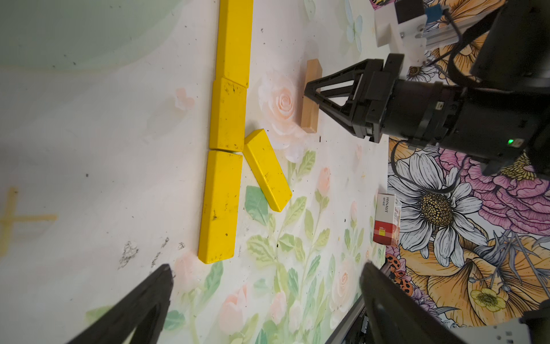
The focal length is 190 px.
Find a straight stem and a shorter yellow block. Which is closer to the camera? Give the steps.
Straight stem: pixel (227, 114), depth ≈ 17.0 cm
Shorter yellow block: pixel (266, 170), depth ≈ 20.6 cm
Comparison: 17.0 < 20.6
Closer to the camera: straight stem
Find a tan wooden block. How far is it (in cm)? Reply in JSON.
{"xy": [310, 116], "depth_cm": 26.3}
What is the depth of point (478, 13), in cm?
54.7
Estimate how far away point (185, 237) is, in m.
0.157
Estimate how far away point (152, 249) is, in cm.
14.0
